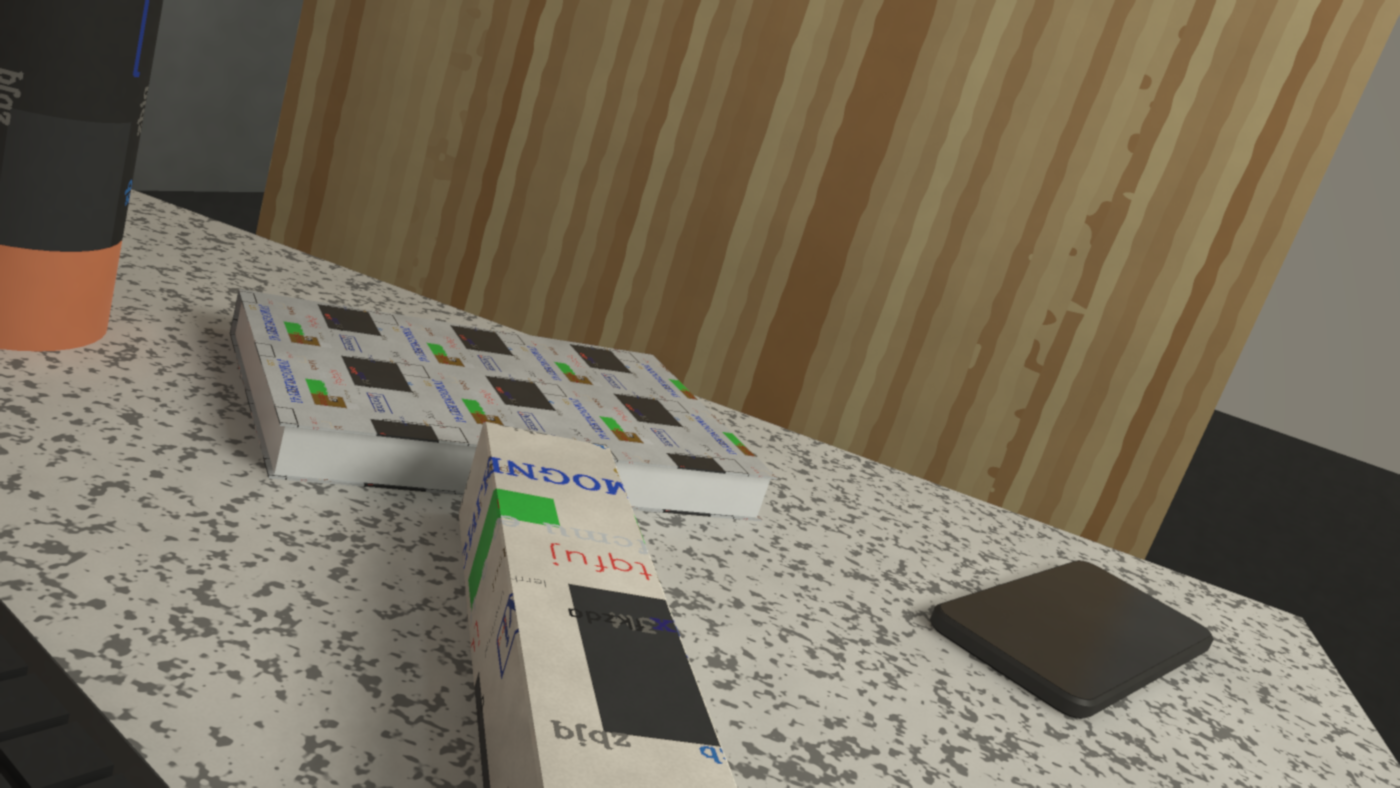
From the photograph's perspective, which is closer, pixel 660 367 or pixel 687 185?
pixel 660 367

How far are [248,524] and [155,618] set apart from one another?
0.064 metres

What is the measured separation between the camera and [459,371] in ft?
1.697

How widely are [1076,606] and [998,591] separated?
0.127 feet

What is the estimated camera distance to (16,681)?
10.35 inches

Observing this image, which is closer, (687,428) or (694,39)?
(687,428)

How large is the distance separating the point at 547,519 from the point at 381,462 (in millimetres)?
97

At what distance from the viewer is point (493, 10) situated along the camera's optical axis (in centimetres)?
96.5

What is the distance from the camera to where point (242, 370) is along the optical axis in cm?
49.9

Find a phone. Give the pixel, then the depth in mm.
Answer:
(1072, 635), 489 mm

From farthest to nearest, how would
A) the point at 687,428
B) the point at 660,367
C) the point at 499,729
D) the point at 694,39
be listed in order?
the point at 694,39 > the point at 660,367 > the point at 687,428 > the point at 499,729

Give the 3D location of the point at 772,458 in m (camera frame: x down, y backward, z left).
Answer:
(0.032, -0.603, -0.036)

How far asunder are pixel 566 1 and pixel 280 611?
27.86 inches

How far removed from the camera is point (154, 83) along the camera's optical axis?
297.0 centimetres

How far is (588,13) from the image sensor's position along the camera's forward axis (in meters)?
0.951

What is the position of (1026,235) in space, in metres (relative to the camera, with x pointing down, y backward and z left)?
(-0.121, -0.927, -0.249)

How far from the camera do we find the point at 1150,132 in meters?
0.892

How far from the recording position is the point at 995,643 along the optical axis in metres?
0.459
